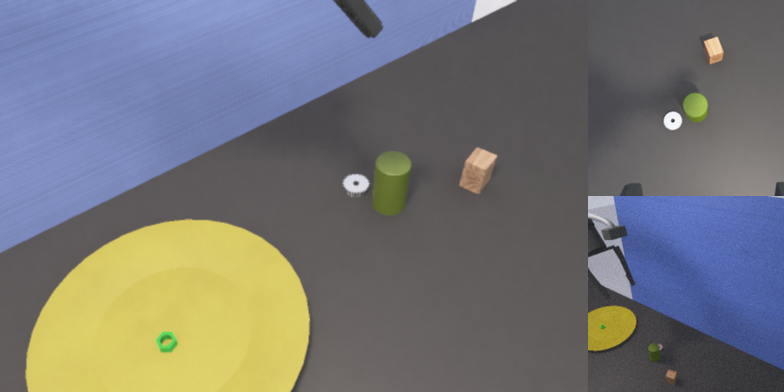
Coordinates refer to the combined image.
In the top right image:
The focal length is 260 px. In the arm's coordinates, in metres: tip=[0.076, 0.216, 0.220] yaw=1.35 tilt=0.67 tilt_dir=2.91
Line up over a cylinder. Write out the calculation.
Cylinder: pixel (695, 107)
Where the gripper would land if lowered straight down: (706, 166)
Error right in the picture ~ -0.016 m
Error up in the picture ~ 0.085 m
Picture right, in the arm's axes = (cos(yaw), sin(yaw)) = (cos(1.35), sin(1.35)) = (0.219, 0.976)
Picture up, in the arm's axes = (-sin(yaw), cos(yaw)) = (-0.976, 0.219)
Move = error right * picture right + error up * picture up = -0.016 * (0.219, 0.976) + 0.085 * (-0.976, 0.219) = (-0.086, 0.003) m
Goal = tip + move = (0.076, 0.216) + (-0.086, 0.003) = (-0.010, 0.219) m
Distance to move = sqrt((-0.086)**2 + 0.003**2) = 0.086 m
Lined up before moving (within 0.02 m)? 0.086 >= 0.02, so no
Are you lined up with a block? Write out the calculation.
Block: pixel (713, 50)
Where the gripper would land if lowered straight down: (706, 166)
Error right in the picture ~ 0.010 m
Error up in the picture ~ 0.183 m
Picture right, in the arm's axes = (cos(yaw), sin(yaw)) = (cos(1.35), sin(1.35)) = (0.219, 0.976)
Picture up, in the arm's axes = (-sin(yaw), cos(yaw)) = (-0.976, 0.219)
Move = error right * picture right + error up * picture up = 0.010 * (0.219, 0.976) + 0.183 * (-0.976, 0.219) = (-0.176, 0.050) m
Goal = tip + move = (0.076, 0.216) + (-0.176, 0.050) = (-0.100, 0.266) m
Distance to move = sqrt((-0.176)**2 + 0.050**2) = 0.183 m
Lined up (within 0.02 m)? 0.183 >= 0.02, so no
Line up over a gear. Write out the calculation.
Gear: pixel (669, 119)
Where the gripper would land if lowered straight down: (706, 166)
Error right in the picture ~ -0.060 m
Error up in the picture ~ 0.075 m
Picture right, in the arm's axes = (cos(yaw), sin(yaw)) = (cos(1.35), sin(1.35)) = (0.219, 0.976)
Picture up, in the arm's axes = (-sin(yaw), cos(yaw)) = (-0.976, 0.219)
Move = error right * picture right + error up * picture up = -0.060 * (0.219, 0.976) + 0.075 * (-0.976, 0.219) = (-0.086, -0.042) m
Goal = tip + move = (0.076, 0.216) + (-0.086, -0.042) = (-0.010, 0.174) m
Distance to move = sqrt((-0.086)**2 + (-0.042)**2) = 0.096 m
Lined up before moving (within 0.02 m)? 0.096 >= 0.02, so no
